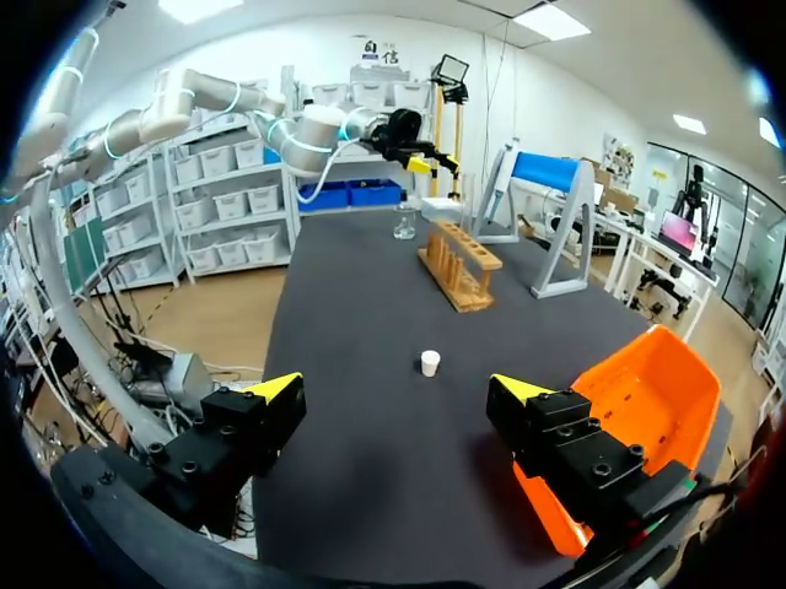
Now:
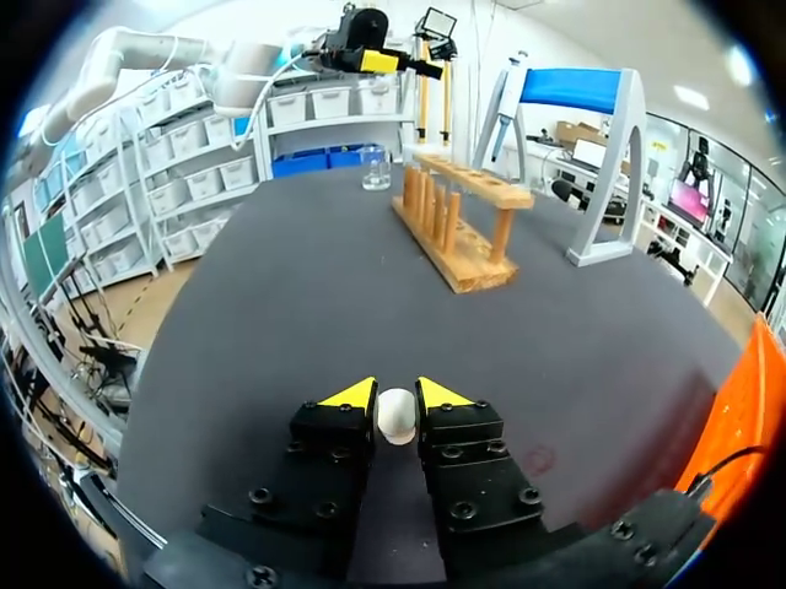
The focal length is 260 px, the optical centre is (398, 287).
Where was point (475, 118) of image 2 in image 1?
[483, 160]
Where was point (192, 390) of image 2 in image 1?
[316, 358]
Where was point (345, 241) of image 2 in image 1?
[391, 279]
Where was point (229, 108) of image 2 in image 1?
[298, 169]
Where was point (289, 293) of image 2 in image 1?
[365, 310]
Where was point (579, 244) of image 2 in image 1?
[538, 284]
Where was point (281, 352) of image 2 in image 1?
[369, 338]
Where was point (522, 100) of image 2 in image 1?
[513, 175]
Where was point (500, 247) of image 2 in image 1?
[484, 288]
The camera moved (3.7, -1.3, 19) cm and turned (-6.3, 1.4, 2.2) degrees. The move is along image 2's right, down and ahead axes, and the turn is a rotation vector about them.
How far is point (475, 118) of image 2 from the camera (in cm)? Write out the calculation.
Match in image 1: (483, 160)
Lens distortion: too large to triangulate
Depth ≈ 221.2 cm
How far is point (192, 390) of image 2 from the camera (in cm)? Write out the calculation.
Match in image 1: (316, 358)
Lens distortion: too large to triangulate
Depth ≈ 13.1 cm
